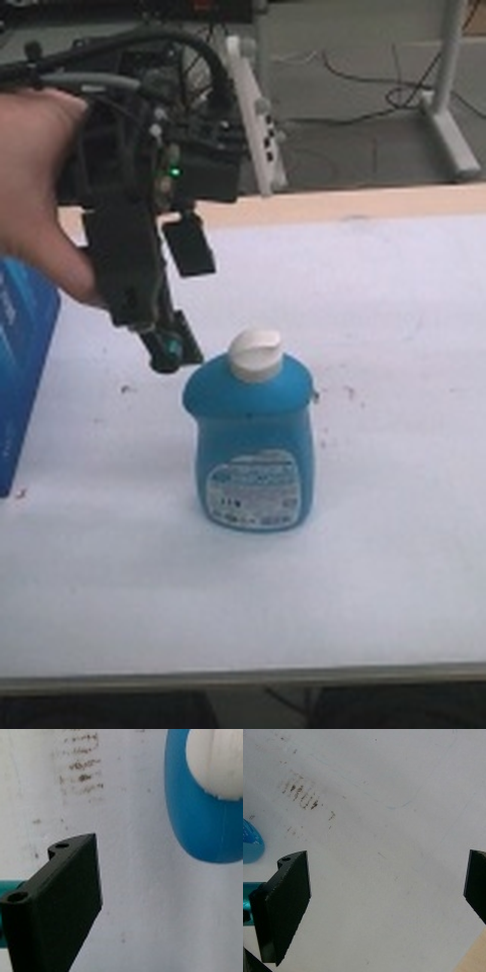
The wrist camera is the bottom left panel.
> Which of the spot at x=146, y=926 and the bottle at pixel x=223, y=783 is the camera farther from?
spot at x=146, y=926
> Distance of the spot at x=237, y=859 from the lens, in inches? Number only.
6.1
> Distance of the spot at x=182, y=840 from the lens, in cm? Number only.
15.8
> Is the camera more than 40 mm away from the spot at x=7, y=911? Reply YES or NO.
YES
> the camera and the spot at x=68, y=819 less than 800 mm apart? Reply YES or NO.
YES
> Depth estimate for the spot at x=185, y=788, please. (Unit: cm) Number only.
13.3
